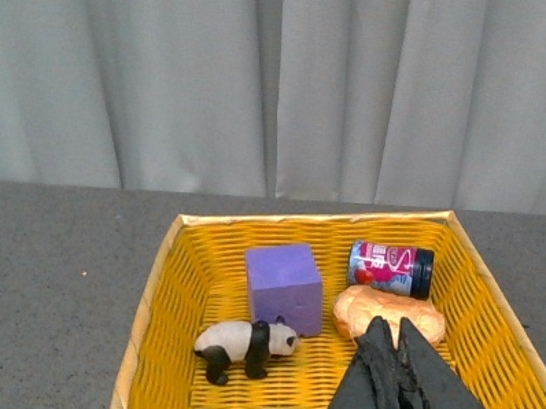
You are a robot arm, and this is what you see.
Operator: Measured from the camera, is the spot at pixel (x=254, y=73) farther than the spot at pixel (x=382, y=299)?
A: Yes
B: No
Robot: A: Yes
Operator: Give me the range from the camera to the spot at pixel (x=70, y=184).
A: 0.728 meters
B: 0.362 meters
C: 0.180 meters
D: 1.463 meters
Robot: A: 0.728 meters
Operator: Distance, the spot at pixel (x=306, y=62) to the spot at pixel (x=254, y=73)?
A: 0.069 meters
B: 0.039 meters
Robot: A: 0.069 meters
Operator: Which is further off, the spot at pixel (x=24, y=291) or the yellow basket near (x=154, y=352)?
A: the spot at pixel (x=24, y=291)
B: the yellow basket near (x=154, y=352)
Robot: A: the spot at pixel (x=24, y=291)
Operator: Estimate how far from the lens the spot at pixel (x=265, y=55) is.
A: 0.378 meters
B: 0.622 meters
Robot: B: 0.622 meters
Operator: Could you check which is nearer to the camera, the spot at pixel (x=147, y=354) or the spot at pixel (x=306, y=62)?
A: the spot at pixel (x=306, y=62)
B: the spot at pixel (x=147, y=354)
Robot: B: the spot at pixel (x=147, y=354)
